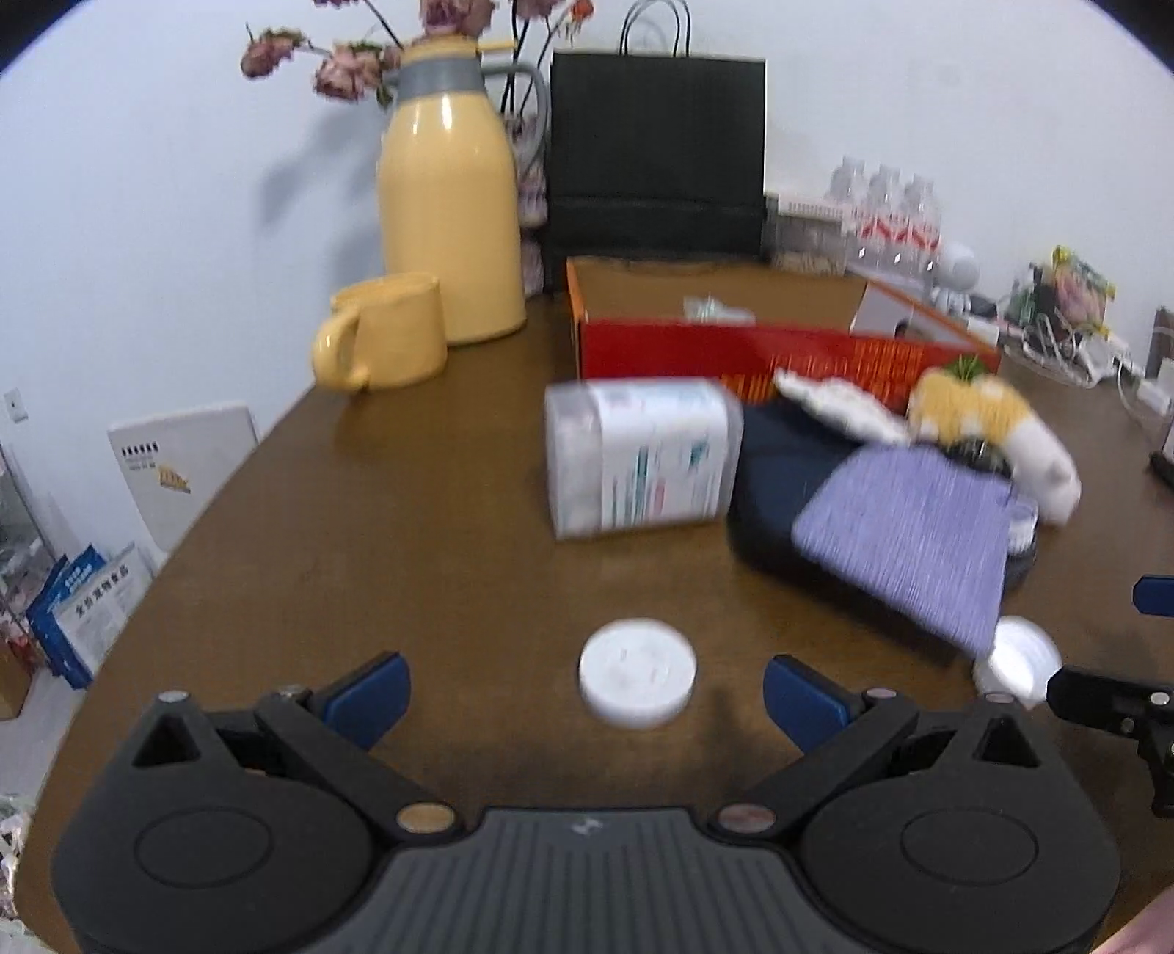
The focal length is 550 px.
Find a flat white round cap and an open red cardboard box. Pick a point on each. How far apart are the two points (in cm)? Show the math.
Flat white round cap: pixel (636, 682), depth ≈ 18.1 cm
Open red cardboard box: pixel (734, 352), depth ≈ 31.7 cm
Offset across the image ≈ 17.8 cm
Depth offset = 31.7 - 18.1 = 13.6 cm
Straight-line distance = √(offset across the image² + depth offset²) = √(17.8² + 13.6²) = 22.4 cm
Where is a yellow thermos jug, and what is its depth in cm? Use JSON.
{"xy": [447, 213], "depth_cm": 42.2}
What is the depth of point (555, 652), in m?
0.204
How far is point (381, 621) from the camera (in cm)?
21.6
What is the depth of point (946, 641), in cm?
19.6
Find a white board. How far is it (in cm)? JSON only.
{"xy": [183, 461], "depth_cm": 86.6}
